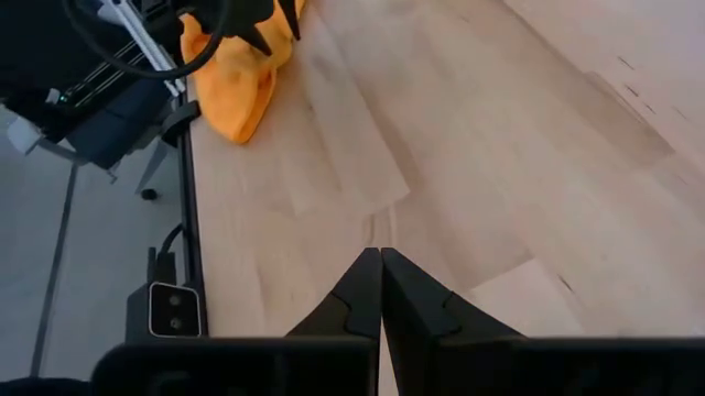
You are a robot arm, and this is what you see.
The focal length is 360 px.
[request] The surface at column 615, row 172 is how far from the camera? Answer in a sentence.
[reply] The camera is 0.204 metres from the surface at column 615, row 172.
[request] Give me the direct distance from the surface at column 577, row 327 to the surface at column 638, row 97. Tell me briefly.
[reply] About 0.145 metres apart.
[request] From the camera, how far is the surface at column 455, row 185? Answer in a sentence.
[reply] I'd estimate 0.244 metres.
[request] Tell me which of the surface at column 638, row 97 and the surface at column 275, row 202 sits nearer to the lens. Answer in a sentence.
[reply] The surface at column 638, row 97 is closer to the camera.
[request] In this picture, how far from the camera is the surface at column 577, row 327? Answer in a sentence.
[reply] I'd say 0.182 metres.
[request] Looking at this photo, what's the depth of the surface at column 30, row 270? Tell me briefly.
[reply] 2.076 metres.
